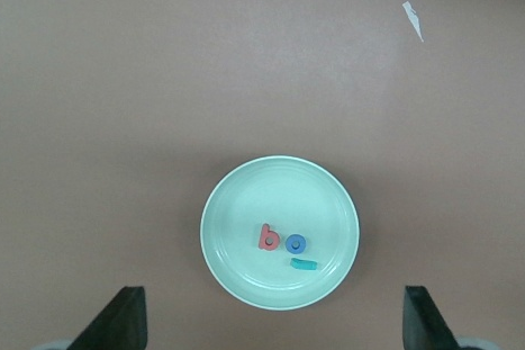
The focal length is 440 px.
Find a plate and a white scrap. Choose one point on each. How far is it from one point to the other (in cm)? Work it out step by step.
Plate: at (279, 226), depth ≈ 56.4 cm
White scrap: at (410, 12), depth ≈ 54.9 cm
Difference across the image ≈ 32.0 cm
Depth difference = 56.4 - 54.9 = 1.5 cm
Total distance = √(difference across the image² + depth difference²) = √(32.0² + 1.5²) = 32.0 cm
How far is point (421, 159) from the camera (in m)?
0.56
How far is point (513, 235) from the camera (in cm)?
57.4
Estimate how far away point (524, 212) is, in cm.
57.2
